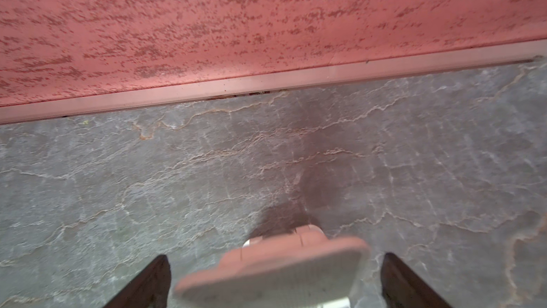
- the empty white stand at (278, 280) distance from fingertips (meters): 0.017
